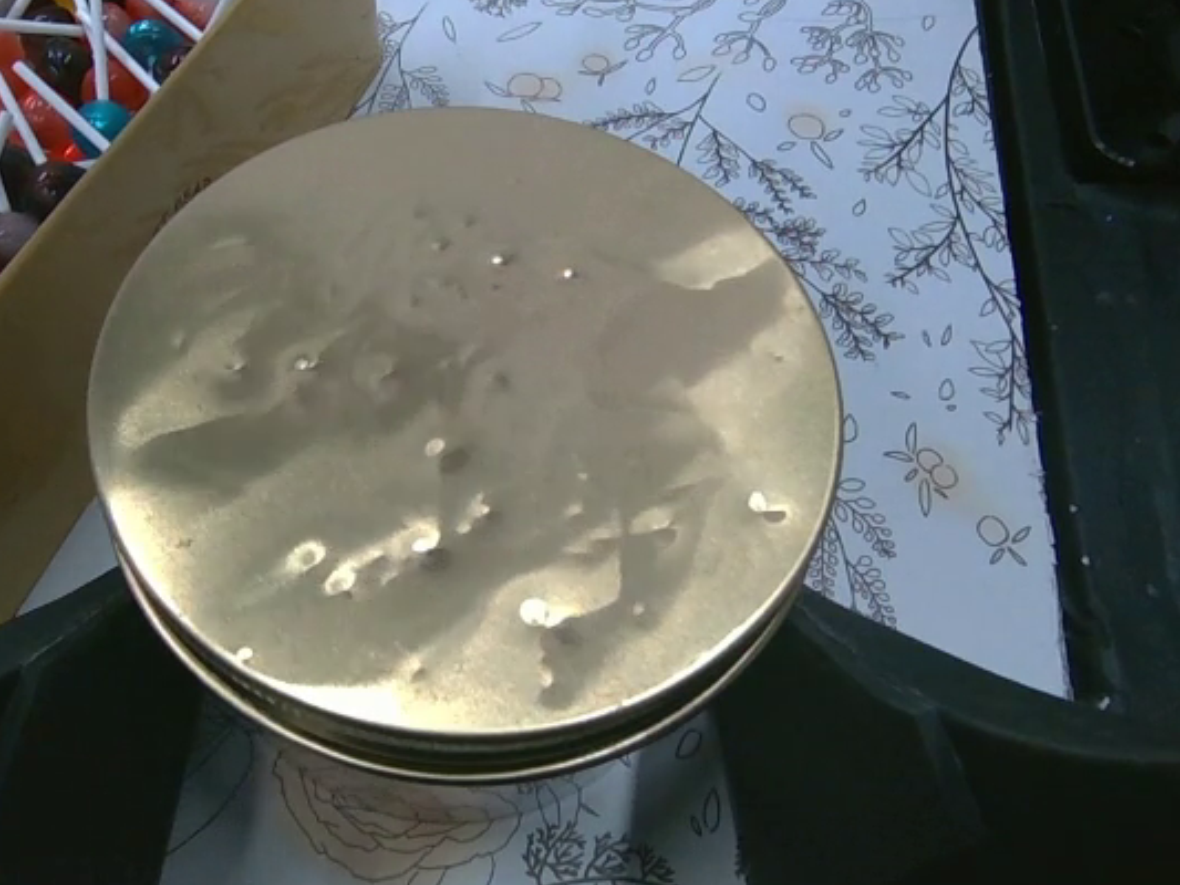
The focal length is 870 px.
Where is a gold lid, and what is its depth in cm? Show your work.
Location: (463, 405)
Opposite edges: (89, 428), (837, 428)
Size in the image = 837 − 89 = 748 px
True size ≈ 7.7 cm
Distance = focal length × true size ÷ size in the image = 870 × 7.7 ÷ 748 = 9.0 cm
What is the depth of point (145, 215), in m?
0.142
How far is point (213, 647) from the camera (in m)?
0.078
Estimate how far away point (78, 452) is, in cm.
14.7
